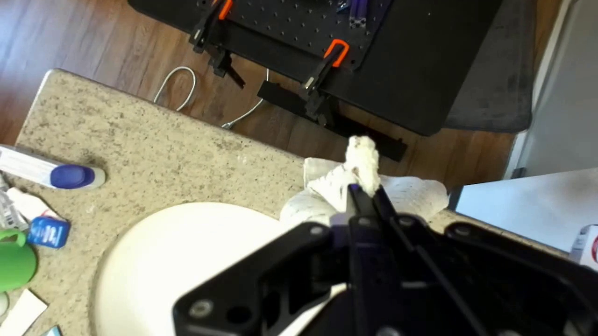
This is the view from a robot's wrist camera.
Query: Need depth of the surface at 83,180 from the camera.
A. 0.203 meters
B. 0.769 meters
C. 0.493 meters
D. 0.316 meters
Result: C
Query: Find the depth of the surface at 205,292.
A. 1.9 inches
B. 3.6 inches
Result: B
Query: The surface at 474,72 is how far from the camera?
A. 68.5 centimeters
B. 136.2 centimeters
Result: B
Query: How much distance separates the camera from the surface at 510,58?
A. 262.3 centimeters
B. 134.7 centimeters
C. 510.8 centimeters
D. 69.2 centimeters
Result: B
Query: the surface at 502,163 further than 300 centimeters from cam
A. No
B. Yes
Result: A
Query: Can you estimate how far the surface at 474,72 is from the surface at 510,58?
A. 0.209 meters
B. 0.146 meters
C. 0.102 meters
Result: B
